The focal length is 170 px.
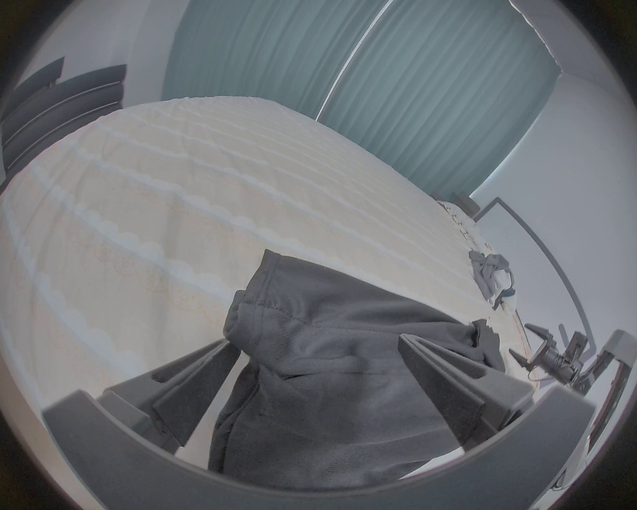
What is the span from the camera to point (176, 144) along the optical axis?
19.2 cm

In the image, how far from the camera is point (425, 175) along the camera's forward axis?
55.24 inches

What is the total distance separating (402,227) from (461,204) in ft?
5.522

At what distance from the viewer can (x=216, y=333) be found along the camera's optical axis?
0.102 m

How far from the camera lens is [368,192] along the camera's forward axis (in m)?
0.417

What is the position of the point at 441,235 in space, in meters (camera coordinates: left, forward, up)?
(-0.476, 0.577, 0.074)

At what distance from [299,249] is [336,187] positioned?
20.7cm

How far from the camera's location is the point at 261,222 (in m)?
0.182

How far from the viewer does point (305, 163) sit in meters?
0.344

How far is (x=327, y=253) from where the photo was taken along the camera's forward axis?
20.3 cm

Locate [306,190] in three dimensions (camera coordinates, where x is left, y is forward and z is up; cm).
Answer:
(1.8, 26.7, 10.3)

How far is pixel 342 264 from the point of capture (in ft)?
0.669

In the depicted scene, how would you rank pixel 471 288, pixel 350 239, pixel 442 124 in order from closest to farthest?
pixel 350 239 < pixel 471 288 < pixel 442 124

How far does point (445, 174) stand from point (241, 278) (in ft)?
6.440

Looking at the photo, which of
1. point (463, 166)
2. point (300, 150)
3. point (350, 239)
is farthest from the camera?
point (463, 166)

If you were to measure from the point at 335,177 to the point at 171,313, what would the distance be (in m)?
0.379

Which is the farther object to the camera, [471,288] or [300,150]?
[471,288]

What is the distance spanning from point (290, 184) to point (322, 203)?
0.060 m

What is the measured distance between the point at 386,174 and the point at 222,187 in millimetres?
799

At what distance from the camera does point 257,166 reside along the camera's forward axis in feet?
0.809

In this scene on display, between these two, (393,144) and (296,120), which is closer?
(296,120)

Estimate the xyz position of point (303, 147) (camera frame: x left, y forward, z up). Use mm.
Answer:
(40, 415, 287)

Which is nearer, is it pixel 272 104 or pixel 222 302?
pixel 222 302
